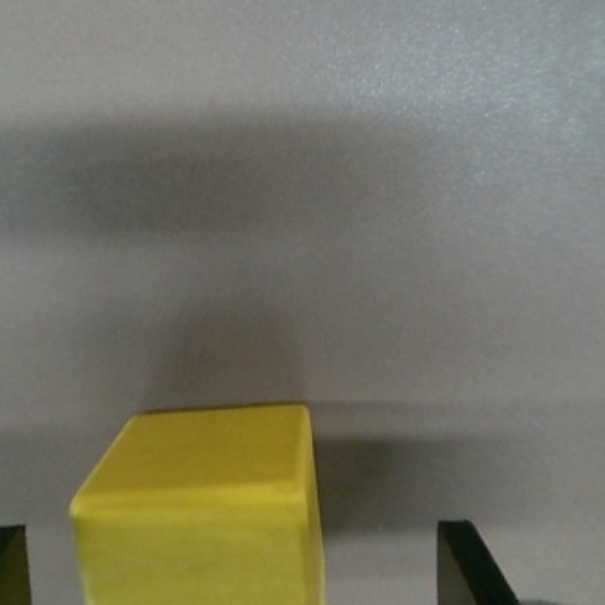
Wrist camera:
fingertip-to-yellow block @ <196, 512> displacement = left 7 millimetres / up 14 millimetres / back 17 millimetres
